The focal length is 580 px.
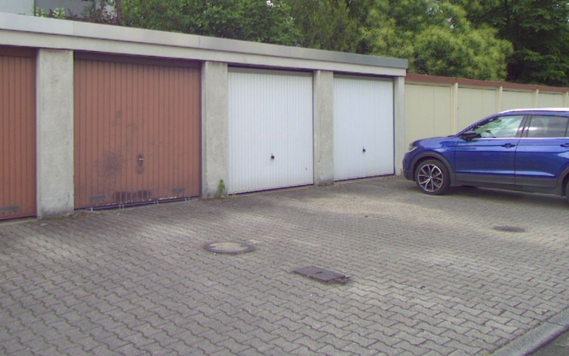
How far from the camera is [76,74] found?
26.2ft

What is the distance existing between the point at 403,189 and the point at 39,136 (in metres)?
6.96

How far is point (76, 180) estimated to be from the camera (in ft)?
26.6

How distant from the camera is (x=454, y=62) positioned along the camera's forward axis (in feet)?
72.3

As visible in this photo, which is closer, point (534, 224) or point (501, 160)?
point (534, 224)

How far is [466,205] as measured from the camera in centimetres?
1019

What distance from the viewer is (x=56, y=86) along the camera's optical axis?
764 centimetres

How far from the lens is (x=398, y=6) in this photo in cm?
2318

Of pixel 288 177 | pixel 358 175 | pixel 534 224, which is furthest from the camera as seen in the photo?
pixel 358 175

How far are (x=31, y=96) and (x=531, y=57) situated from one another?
29319 mm

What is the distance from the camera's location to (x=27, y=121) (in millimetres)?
7484

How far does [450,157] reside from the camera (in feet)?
37.0

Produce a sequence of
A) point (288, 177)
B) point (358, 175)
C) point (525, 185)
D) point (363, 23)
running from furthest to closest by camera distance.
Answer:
point (363, 23)
point (358, 175)
point (288, 177)
point (525, 185)

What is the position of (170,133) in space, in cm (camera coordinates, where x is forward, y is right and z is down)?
(937, -186, -68)

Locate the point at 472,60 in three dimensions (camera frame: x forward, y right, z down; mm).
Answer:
(21796, 6587, -4068)

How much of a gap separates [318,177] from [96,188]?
5.07 m

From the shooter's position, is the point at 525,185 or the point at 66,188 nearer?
the point at 66,188

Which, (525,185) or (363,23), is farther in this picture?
(363,23)

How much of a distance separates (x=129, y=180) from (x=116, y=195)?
1.02 feet

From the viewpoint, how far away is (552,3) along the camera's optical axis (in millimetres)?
33454

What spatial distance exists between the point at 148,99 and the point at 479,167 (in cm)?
592

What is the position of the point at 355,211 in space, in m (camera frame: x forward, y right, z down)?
(9.11, 1.03, 0.47)

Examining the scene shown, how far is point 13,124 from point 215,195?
371 centimetres
